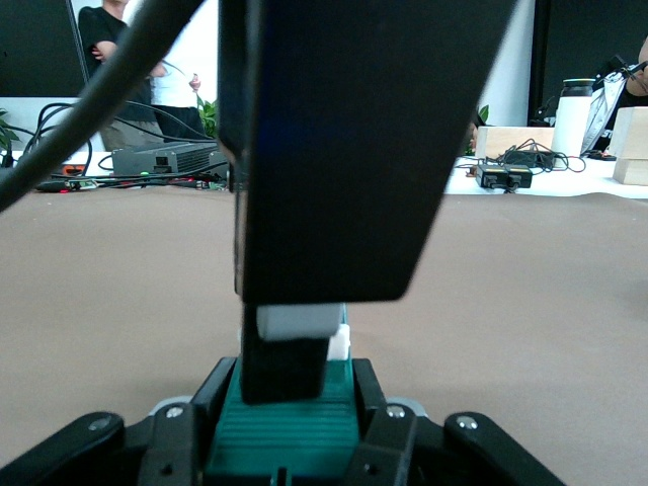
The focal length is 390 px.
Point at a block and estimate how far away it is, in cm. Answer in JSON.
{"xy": [629, 144], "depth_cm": 76.6}
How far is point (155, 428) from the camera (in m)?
0.11
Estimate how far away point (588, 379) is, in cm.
18.7
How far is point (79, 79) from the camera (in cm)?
71.5
